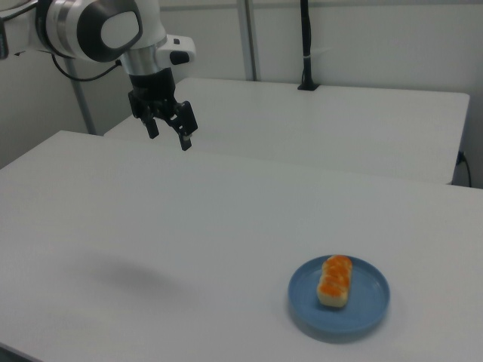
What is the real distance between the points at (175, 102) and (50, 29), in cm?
24.4
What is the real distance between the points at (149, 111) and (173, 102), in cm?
5.6
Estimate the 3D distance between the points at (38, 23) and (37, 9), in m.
0.021
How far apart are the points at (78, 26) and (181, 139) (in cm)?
29.1
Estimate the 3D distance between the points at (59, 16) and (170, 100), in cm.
23.7
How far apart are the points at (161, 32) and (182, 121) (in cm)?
15.8
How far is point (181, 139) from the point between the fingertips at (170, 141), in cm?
5.7
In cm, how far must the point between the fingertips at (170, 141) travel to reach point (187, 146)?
5.8
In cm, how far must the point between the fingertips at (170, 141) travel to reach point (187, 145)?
5.8
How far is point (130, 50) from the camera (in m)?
0.758
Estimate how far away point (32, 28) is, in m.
0.701
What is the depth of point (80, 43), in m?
0.662
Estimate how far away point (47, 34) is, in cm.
69.5
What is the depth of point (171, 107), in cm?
84.1
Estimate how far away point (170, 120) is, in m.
0.856
